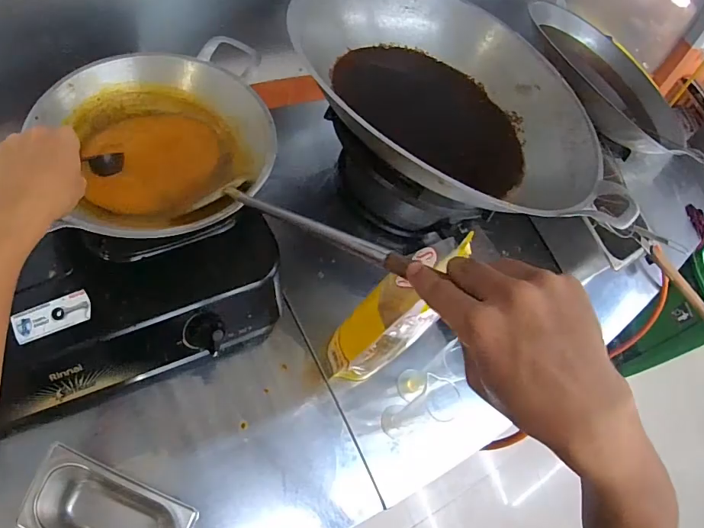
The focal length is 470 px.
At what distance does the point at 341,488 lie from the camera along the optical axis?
565mm

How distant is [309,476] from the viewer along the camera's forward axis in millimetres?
556

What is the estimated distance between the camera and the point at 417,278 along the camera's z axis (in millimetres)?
296

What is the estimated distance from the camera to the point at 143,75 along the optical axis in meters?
0.56

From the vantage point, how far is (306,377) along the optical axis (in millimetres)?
625

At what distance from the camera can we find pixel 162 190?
0.51 meters

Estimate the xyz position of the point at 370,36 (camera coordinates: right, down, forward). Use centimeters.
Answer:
(5.7, -38.3, 73.8)

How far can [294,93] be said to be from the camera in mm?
996

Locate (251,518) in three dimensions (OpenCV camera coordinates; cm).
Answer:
(-11.0, 31.4, 51.1)

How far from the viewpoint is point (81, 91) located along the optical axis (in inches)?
20.04

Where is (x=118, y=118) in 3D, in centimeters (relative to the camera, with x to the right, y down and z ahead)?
(-29.2, -20.3, 54.4)

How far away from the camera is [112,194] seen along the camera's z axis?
487 mm
